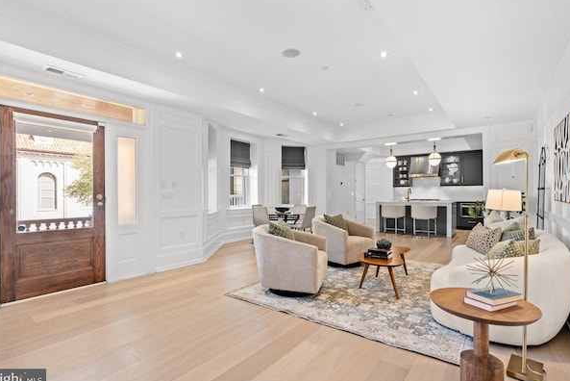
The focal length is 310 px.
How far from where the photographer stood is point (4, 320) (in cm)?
310

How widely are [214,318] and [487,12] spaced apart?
11.9ft

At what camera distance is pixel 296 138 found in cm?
826

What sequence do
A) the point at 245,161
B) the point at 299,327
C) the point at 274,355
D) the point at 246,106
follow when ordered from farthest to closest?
the point at 245,161 → the point at 246,106 → the point at 299,327 → the point at 274,355

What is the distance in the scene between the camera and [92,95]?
4.16 metres

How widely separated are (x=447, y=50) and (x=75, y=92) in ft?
14.7

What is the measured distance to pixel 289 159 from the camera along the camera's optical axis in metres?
9.22

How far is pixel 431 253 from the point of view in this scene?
6077mm

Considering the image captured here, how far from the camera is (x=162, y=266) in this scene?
501 cm

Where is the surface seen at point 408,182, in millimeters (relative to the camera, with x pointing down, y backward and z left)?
(-297, -11069, -4454)

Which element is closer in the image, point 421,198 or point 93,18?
point 93,18

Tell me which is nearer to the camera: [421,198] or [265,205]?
[265,205]

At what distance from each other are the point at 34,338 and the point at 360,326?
2.87 meters

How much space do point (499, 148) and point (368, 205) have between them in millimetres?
6050

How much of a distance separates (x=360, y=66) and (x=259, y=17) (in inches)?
75.0

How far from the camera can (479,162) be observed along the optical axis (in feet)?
31.9

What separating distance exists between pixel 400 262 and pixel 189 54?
12.2 feet

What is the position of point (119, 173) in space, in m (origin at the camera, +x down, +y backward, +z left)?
(-0.25, -4.64, 2.47)

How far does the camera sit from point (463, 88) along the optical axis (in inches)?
172

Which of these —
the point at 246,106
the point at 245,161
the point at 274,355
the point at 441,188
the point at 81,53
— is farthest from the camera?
the point at 441,188

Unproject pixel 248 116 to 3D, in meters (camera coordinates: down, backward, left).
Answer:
(-1.41, -5.92, 0.70)

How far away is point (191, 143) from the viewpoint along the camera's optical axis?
5.45 metres

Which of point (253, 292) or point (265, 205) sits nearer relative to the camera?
point (253, 292)
